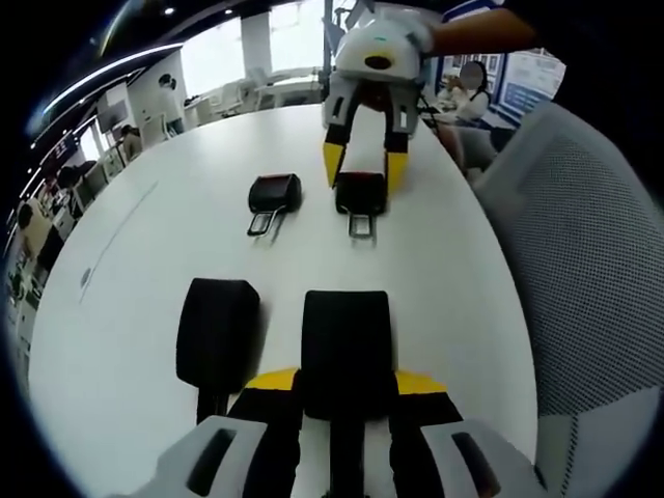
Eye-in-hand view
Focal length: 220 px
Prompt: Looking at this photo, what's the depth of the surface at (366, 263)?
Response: 181 millimetres.

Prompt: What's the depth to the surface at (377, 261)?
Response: 181 millimetres.

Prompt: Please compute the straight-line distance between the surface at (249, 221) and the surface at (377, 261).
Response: 138 millimetres.

